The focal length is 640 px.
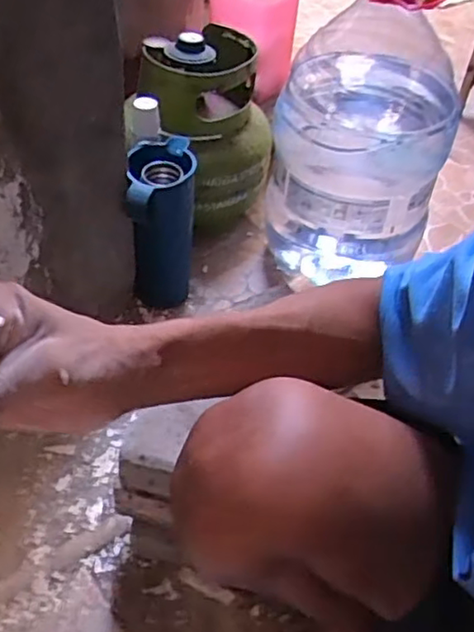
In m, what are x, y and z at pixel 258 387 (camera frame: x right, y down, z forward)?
(0.012, 0.040, 0.362)

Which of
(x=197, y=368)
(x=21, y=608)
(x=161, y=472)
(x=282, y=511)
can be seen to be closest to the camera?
(x=282, y=511)

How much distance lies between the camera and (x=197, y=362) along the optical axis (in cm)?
37.9

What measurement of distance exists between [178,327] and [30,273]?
1.448ft

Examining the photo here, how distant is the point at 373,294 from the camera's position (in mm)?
462

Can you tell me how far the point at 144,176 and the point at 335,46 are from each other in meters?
0.308

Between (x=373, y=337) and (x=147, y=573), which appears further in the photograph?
(x=147, y=573)

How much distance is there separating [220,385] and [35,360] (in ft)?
0.441

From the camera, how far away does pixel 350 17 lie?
0.804 m

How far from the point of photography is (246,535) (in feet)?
1.058

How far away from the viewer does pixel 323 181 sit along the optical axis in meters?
0.850

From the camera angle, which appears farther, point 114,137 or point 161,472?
point 114,137

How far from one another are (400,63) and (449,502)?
0.662m

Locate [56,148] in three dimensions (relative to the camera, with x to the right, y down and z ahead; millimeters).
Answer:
(-190, -177, 666)

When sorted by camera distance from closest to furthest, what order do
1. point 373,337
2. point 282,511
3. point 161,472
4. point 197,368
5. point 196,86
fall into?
point 282,511, point 197,368, point 373,337, point 161,472, point 196,86

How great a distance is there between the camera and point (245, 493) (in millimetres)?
324

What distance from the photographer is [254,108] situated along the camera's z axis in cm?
103.4

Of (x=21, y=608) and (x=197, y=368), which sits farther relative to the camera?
(x=21, y=608)

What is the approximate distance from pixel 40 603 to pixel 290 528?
453 millimetres

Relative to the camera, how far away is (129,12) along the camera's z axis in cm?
112.8

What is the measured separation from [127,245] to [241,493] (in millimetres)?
548

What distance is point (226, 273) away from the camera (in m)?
1.007

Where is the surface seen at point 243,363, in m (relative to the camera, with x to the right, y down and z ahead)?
(0.004, 0.029, 0.401)
